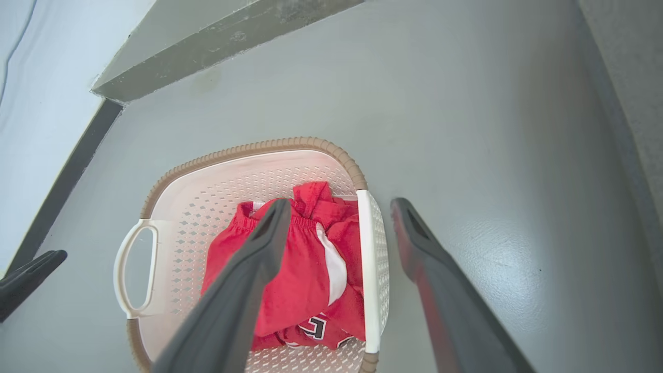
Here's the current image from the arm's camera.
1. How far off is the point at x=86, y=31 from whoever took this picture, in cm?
62.7
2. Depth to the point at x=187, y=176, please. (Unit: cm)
26.4
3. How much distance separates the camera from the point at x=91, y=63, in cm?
67.3
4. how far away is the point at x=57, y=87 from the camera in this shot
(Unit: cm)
65.4
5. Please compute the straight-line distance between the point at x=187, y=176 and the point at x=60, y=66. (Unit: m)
0.739
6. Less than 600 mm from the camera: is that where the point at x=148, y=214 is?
Yes.
